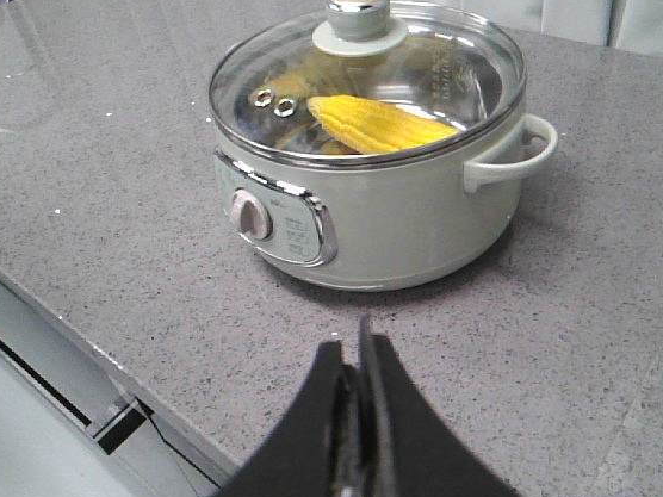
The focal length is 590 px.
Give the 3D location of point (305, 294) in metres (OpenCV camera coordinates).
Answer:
(-0.020, 0.037, 0.470)

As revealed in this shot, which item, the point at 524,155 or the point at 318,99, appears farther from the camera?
the point at 318,99

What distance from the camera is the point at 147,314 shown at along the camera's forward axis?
476mm

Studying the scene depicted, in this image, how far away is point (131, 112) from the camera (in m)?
0.71

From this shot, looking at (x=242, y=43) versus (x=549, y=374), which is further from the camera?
(x=242, y=43)

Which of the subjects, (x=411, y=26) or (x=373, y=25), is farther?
(x=411, y=26)

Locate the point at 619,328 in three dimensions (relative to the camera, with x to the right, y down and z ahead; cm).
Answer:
(20.2, 5.6, 41.2)

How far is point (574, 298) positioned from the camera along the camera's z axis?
0.44m

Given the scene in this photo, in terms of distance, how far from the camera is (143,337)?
0.46 meters

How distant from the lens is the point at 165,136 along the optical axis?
66.8 centimetres

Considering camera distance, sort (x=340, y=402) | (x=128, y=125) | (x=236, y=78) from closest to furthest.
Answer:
(x=340, y=402) → (x=236, y=78) → (x=128, y=125)

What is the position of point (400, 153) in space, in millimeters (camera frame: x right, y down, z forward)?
(42, -58, 355)

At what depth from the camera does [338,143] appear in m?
0.49

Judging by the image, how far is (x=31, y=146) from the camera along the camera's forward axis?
68.4 centimetres

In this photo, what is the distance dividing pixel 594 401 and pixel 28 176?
58.3 centimetres

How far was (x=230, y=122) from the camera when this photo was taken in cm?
42.4

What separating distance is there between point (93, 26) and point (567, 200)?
777 millimetres

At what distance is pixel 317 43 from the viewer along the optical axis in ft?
1.37

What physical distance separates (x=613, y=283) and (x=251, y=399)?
280mm

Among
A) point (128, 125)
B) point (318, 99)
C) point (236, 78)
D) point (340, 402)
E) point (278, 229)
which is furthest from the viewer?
point (128, 125)

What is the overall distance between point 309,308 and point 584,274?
0.21 meters

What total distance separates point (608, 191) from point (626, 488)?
270 millimetres

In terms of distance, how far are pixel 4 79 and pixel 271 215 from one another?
62.5cm
